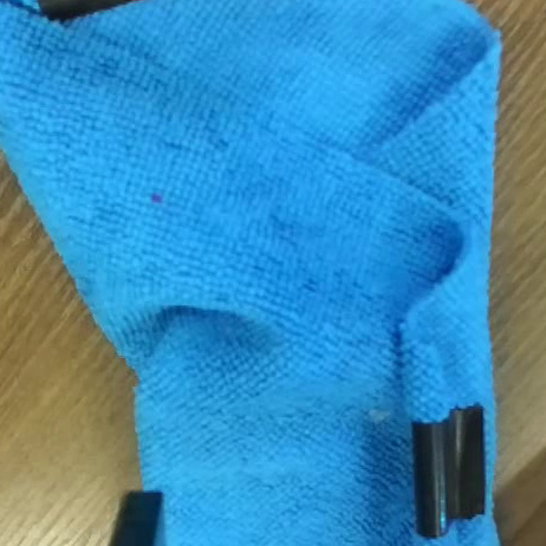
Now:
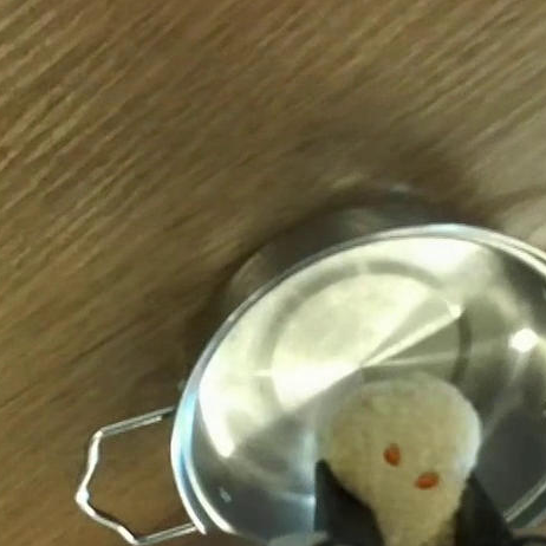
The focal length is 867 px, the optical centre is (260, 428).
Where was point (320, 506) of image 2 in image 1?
moved
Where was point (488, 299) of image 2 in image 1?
out of view
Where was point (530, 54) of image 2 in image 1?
out of view
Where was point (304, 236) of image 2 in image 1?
out of view
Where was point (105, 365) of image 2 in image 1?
out of view
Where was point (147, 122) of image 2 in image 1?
out of view
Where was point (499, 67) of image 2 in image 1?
out of view
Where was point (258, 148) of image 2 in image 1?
out of view
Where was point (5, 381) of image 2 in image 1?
out of view
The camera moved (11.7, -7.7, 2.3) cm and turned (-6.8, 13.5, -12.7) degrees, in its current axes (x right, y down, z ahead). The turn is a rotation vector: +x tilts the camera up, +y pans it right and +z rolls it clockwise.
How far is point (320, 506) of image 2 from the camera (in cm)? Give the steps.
In image 1: it moved, so can't triangulate
Depth ≈ 15.6 cm
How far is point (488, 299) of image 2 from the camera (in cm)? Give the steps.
In image 1: out of view, so can't triangulate
Depth ≈ 20.1 cm
